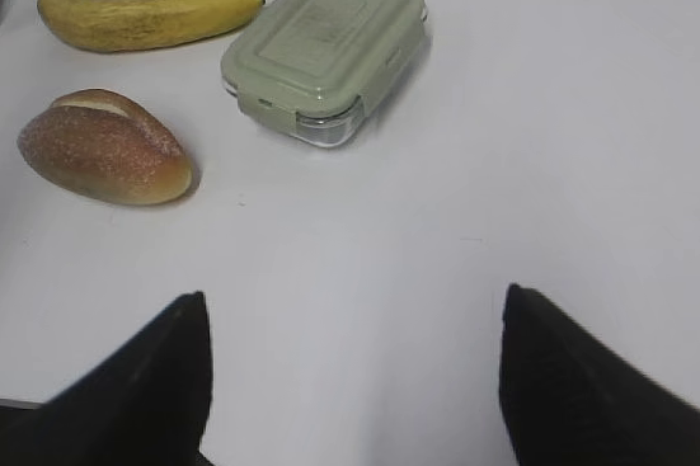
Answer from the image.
- Please indicate whether the banana is to the right or left of the gripper jaws in the image. Answer in JSON.
- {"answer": "left"}
- Does the bread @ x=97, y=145 lie within 40 centimeters of the gripper's fingertips in a direct line? Answer in JSON.
- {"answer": true}
- Looking at the frame, which way is the banana from the bread, up or down? Answer in JSON.
- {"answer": "up"}
